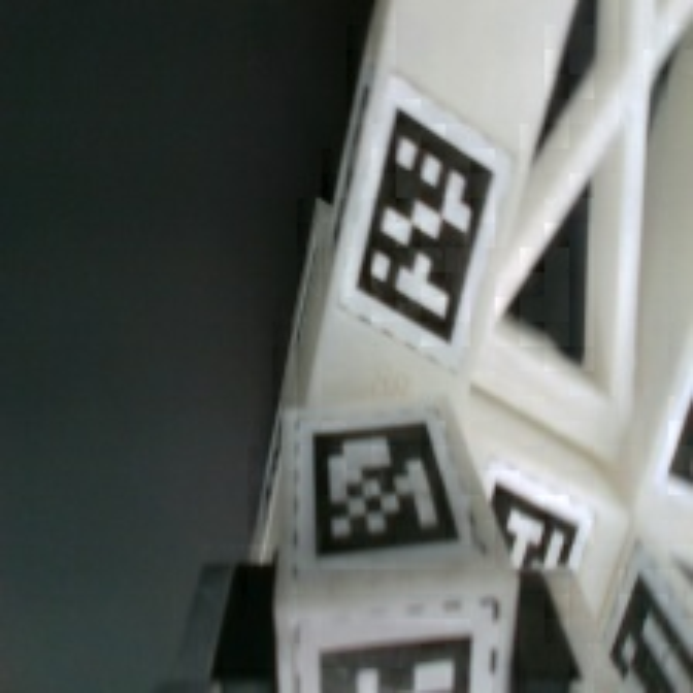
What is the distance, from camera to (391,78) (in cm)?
8.9

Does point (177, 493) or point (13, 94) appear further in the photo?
point (177, 493)

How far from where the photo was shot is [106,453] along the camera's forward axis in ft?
0.669

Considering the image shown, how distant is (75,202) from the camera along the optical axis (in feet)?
0.607

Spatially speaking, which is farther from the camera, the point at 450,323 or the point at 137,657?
the point at 137,657

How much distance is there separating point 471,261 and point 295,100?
0.349 ft

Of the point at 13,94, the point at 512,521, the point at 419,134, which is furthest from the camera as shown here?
the point at 13,94

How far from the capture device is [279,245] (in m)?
0.193

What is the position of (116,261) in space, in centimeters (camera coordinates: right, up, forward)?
(-9.1, 1.7, 19.0)

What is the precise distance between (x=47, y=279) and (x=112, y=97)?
4.9 cm

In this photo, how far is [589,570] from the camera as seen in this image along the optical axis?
0.115 m

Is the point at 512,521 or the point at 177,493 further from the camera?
the point at 177,493

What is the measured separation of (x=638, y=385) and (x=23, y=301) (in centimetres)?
21.0

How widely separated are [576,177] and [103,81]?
0.160m

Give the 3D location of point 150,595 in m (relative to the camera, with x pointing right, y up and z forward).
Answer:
(-0.089, -0.063, 0.217)

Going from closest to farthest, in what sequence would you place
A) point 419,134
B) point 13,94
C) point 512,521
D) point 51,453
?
point 419,134, point 512,521, point 13,94, point 51,453

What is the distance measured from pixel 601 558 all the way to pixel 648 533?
0.035ft

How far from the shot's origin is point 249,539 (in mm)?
216

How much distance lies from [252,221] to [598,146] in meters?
0.125

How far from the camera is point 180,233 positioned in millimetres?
190

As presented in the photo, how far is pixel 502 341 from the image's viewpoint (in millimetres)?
109

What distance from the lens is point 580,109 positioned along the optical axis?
108 millimetres

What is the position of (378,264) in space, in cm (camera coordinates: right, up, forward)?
(0.5, 0.8, 9.5)
